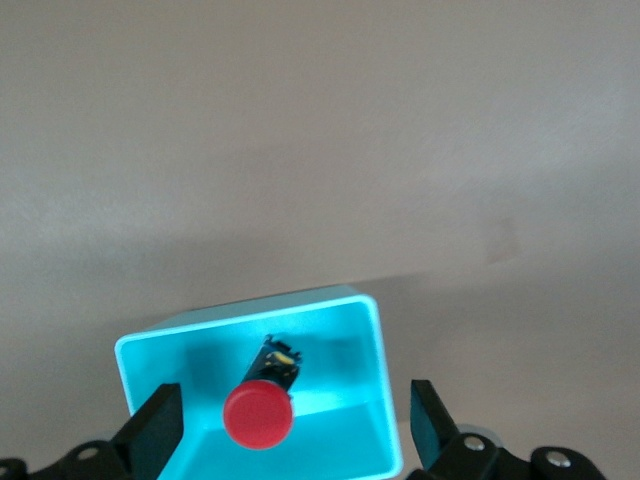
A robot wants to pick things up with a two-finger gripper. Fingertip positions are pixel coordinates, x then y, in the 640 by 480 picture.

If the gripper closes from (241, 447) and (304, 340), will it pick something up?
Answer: Yes

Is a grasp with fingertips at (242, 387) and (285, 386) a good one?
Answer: No

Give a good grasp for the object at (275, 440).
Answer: [[216, 377], [313, 402]]

